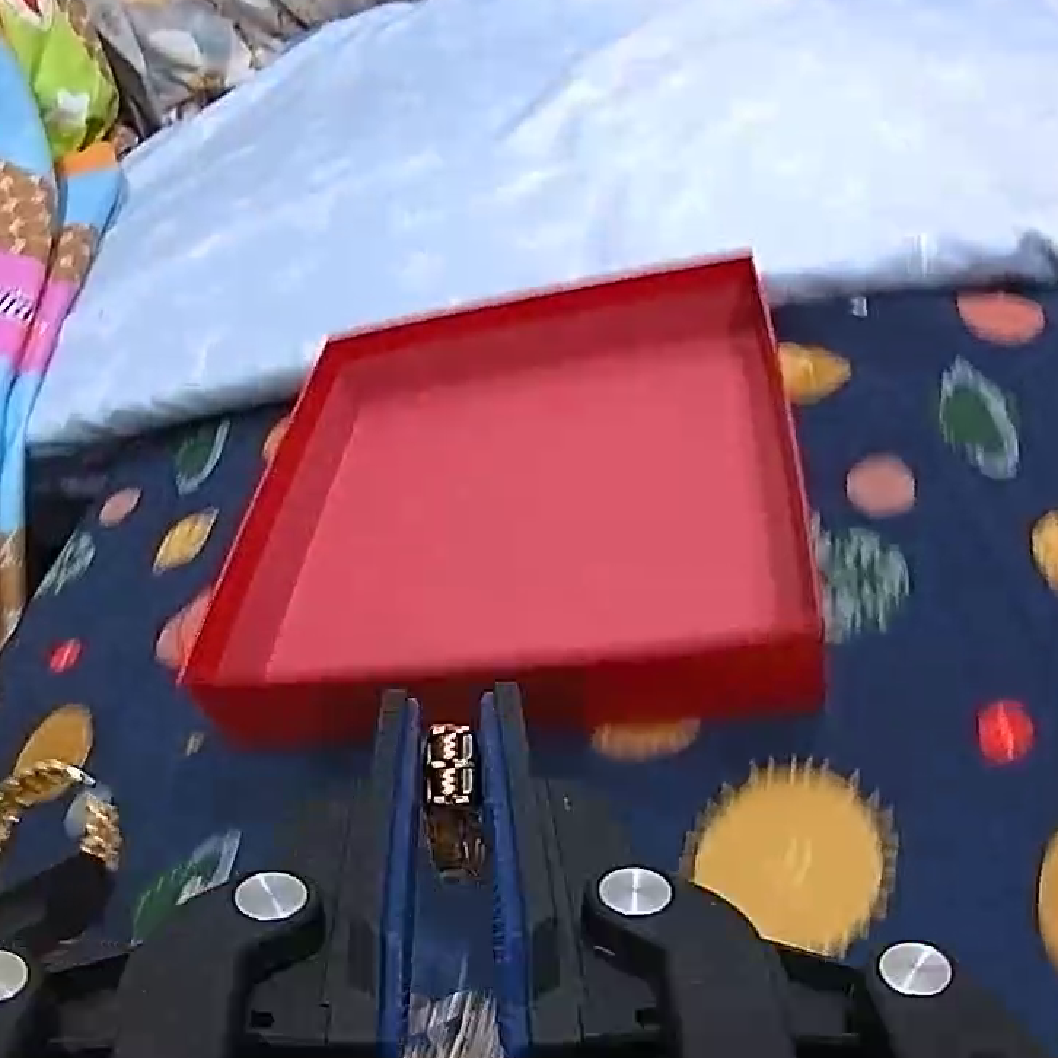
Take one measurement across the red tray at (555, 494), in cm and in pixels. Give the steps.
True size ≈ 25.2 cm
Edge pixels: (242, 525), (800, 481)
Apparent size = sqrt((800 - 242)^2 + (525 - 481)^2) = 560 px
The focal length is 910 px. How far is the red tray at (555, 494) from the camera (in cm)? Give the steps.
Distance = focal length * true size / apparent size = 910 * 25.2 / 560 = 41.0 cm
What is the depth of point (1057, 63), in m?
0.534
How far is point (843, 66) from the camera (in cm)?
62.0
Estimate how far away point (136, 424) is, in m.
0.576
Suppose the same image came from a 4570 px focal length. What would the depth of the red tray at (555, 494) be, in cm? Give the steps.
Distance = focal length * true size / apparent size = 4570 * 25.2 / 560 = 205.7 cm
